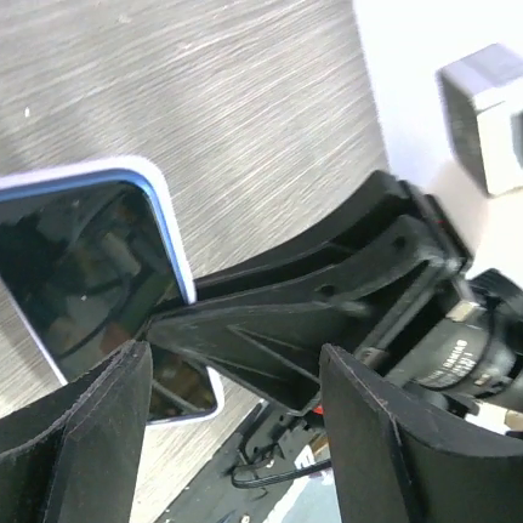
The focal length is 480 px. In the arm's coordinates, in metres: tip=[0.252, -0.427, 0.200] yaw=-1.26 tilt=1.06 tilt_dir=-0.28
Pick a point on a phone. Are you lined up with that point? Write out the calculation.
Phone: at (80, 239)
Spot straight below the gripper: (103, 327)
Error right in the image ~ -0.018 m
Error up in the image ~ 0.037 m
Image right, in the arm's axes = (cos(yaw), sin(yaw)) = (cos(-1.26), sin(-1.26)) = (0.306, -0.952)
Image up, in the arm's axes = (-sin(yaw), cos(yaw)) = (0.952, 0.306)
Move = error right * image right + error up * image up = -0.018 * (0.306, -0.952) + 0.037 * (0.952, 0.306) = (0.030, 0.028) m
Goal = tip + move = (0.252, -0.427) + (0.030, 0.028) = (0.282, -0.399) m
Distance to move = sqrt(0.030**2 + 0.028**2) = 0.041 m
Lined up (within 0.02 m)? 0.041 >= 0.02, so no
